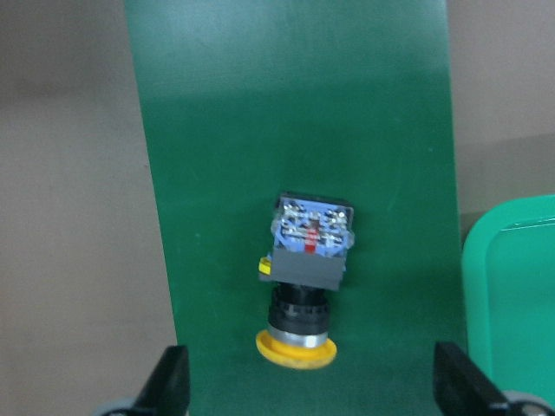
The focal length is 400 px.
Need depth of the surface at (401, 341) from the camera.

8.2 inches.

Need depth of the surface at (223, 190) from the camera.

7.9 inches.

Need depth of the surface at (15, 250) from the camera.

11.1 inches.

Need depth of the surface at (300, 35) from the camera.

7.4 inches.

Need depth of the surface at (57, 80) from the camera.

10.4 inches.

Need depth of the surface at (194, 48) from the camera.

7.5 inches.

